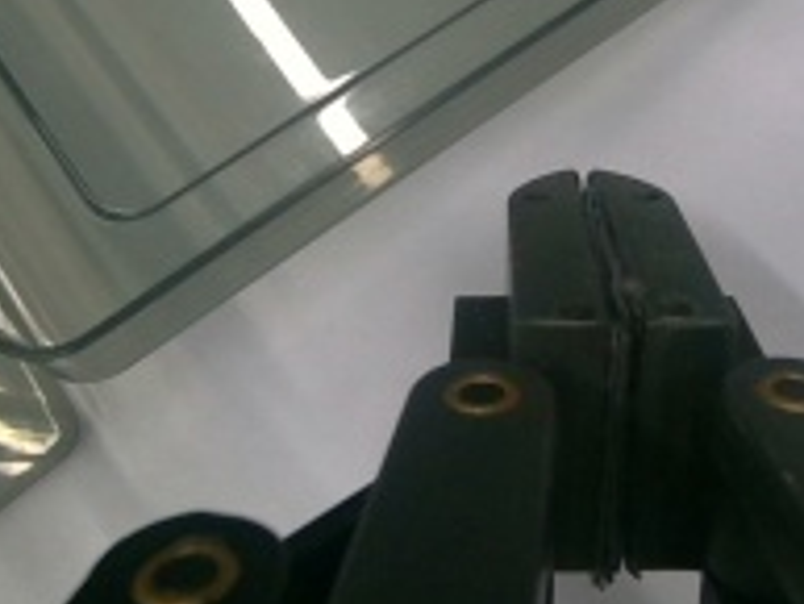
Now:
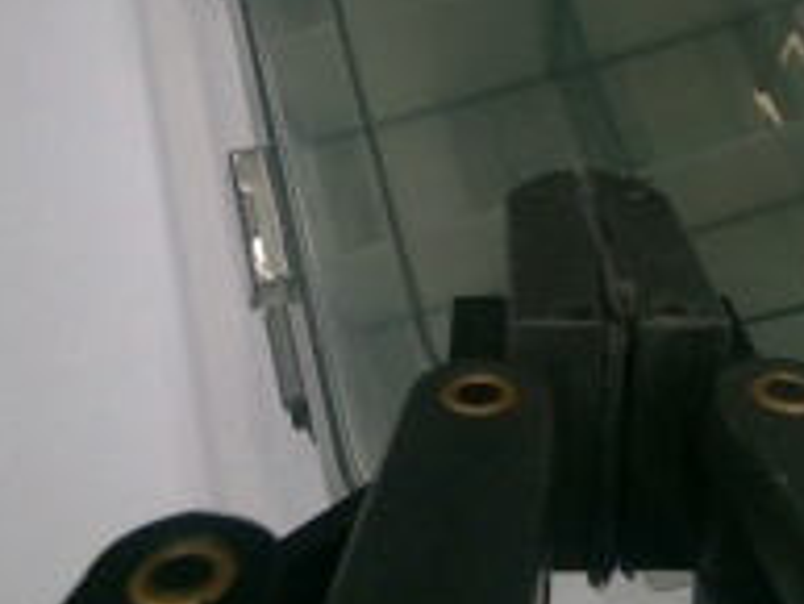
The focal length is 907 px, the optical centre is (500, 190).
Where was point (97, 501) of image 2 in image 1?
out of view
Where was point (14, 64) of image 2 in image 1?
out of view
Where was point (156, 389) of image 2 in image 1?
out of view
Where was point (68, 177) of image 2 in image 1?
out of view
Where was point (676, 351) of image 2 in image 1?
on the gripper
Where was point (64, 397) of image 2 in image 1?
out of view
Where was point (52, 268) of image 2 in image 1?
out of view
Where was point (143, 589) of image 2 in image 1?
on the gripper
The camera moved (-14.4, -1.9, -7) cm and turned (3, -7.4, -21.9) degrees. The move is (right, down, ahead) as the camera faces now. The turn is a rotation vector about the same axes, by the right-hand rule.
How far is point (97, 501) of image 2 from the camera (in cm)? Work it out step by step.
In image 1: out of view, so can't triangulate
Estimated depth ≈ 18.8 cm
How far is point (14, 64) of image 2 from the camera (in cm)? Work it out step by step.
In image 1: out of view, so can't triangulate
Estimated depth ≈ 23.2 cm
